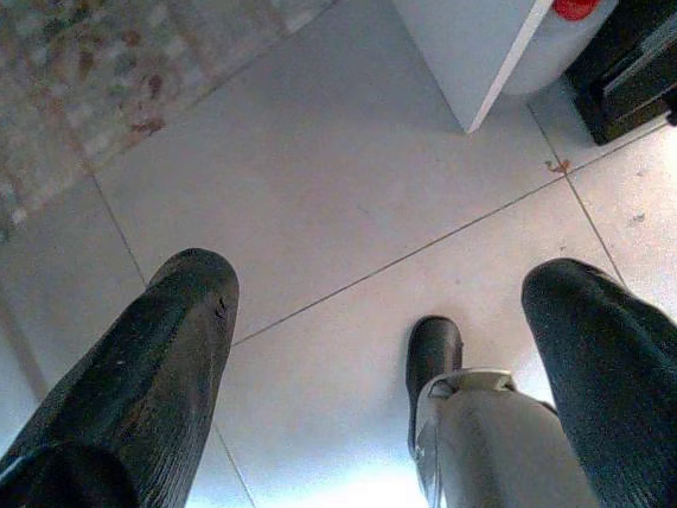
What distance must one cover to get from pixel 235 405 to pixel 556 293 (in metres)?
0.661

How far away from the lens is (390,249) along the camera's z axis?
0.652 meters

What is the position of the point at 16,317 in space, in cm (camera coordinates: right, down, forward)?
(-50.0, 9.9, 76.3)

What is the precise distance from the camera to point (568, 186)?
2.017 feet

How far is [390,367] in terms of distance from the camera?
0.650m

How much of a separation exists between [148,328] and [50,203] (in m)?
0.812

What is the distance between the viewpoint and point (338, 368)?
0.663 m

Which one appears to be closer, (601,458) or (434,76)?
(601,458)

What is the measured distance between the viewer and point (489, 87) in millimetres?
465

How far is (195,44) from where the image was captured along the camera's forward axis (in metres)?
0.720

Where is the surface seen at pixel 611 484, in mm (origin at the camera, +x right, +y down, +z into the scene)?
(41, 35, 72)

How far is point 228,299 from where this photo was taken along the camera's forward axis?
0.097 meters

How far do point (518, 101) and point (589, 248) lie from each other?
0.208 m

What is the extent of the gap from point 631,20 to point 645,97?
80mm

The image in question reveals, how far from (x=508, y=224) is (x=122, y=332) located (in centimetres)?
61.3

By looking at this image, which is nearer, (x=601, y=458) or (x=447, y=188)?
(x=601, y=458)

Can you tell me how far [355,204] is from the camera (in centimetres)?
66.2

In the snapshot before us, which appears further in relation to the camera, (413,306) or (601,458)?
(413,306)

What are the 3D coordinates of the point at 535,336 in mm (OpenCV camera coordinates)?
(42, 18, 103)

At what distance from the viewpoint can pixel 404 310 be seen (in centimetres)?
64.7

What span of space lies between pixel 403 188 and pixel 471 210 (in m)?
0.094
